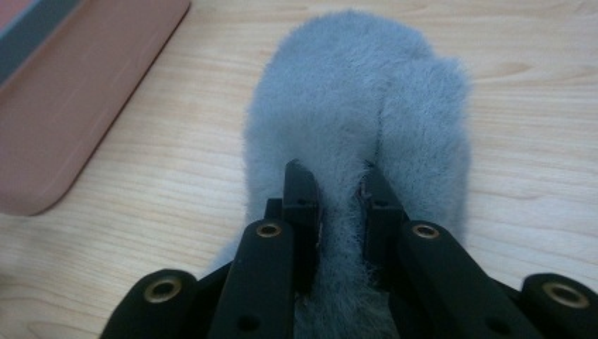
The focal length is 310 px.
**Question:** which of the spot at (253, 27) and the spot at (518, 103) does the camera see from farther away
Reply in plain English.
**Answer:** That would be the spot at (253, 27).

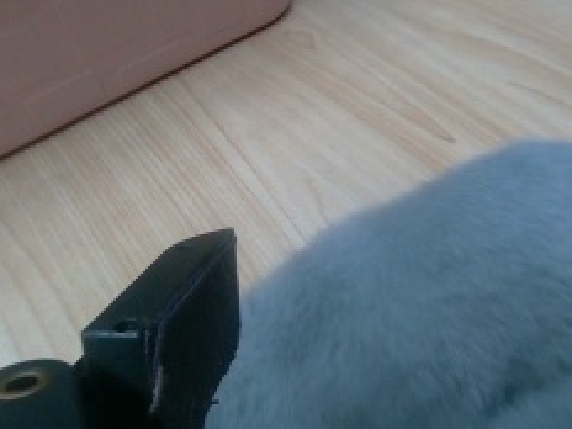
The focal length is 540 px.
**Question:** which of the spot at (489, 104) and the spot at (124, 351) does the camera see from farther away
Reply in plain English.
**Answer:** That would be the spot at (489, 104).

